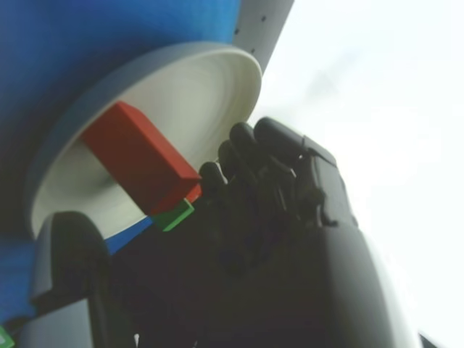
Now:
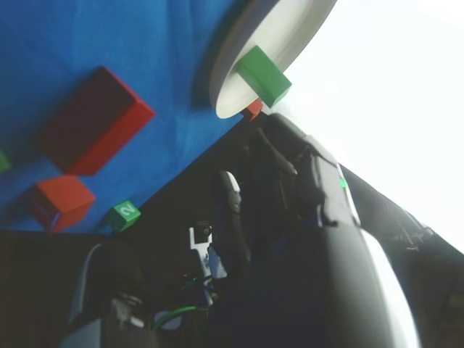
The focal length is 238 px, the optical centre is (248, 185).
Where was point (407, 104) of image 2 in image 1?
[371, 202]
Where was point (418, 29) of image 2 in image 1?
[373, 126]
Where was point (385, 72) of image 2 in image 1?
[339, 166]
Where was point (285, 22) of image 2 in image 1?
[196, 121]
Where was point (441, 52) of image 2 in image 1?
[404, 154]
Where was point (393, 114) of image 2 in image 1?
[355, 210]
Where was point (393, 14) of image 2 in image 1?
[340, 106]
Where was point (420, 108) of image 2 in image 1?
[386, 209]
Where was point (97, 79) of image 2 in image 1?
out of view
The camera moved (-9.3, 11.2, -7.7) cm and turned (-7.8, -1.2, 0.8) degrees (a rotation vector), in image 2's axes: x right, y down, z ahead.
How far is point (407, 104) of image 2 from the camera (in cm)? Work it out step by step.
Same point in image 1: (371, 202)
Lens distortion: small
Without the rotation = (371, 202) rotated by (7.8, 1.2, -0.8) degrees = (377, 168)
Disparity in y = 168 - 104 = 64 px
Pixels from centre = 168 - 185 = -17 px
Depth = (focal length · move down - pixels from centre · move ahead) / disparity = (238 · 11.2 - (-17) · (-7.7)) / 64 = (2665.6 - 130.9) / 64 = 2534.7 / 64 = 39.6 cm
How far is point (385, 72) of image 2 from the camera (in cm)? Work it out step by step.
Same point in image 1: (339, 166)
Lens distortion: small
Without the rotation = (339, 166) rotated by (7.8, 1.2, -0.8) degrees = (346, 131)
Disparity in y = 131 - 72 = 59 px
Pixels from centre = 131 - 185 = -54 px
Depth = (focal length · move down - pixels from centre · move ahead) / disparity = (238 · 11.2 - (-54) · (-7.7)) / 59 = (2665.6 - 415.8) / 59 = 2249.8 / 59 = 38.1 cm
